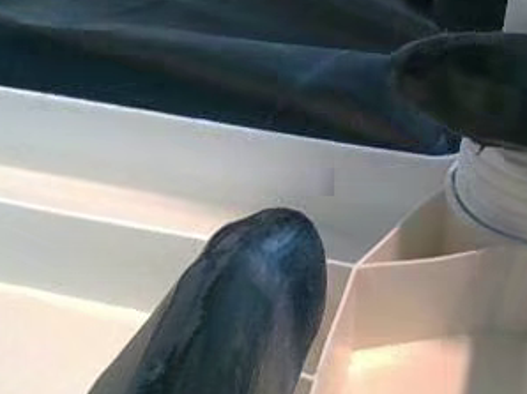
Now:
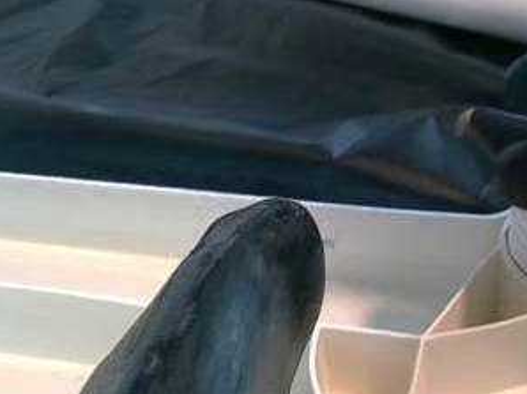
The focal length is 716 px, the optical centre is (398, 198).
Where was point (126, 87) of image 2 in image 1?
[73, 15]
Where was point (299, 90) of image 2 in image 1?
[257, 35]
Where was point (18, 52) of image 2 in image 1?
out of view
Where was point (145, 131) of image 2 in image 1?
[88, 56]
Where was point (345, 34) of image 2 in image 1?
out of view
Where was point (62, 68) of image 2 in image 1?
out of view
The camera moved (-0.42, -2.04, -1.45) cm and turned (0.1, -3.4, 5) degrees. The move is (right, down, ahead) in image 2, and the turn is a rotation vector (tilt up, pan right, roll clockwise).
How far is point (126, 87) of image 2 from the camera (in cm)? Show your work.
Match in image 1: (73, 15)
Lens distortion: small
With the camera's turn undone = (73, 15) rotated by (-0.1, 3.4, -5) degrees = (109, 47)
Disparity in y = 47 - 87 = -40 px
Pixels from centre = 47 - 198 = -151 px
Depth = (focal length · move down - pixels from centre · move ahead) / disparity = (716 · (-2.04) - (-151) · (-1.45)) / (-40) = (-1460.64 - 218.95) / (-40) = -1679.59 / (-40) = 42.0 cm
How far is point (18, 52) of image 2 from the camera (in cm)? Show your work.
Match in image 1: out of view, so can't triangulate
Depth by eye ≈ 45.1 cm
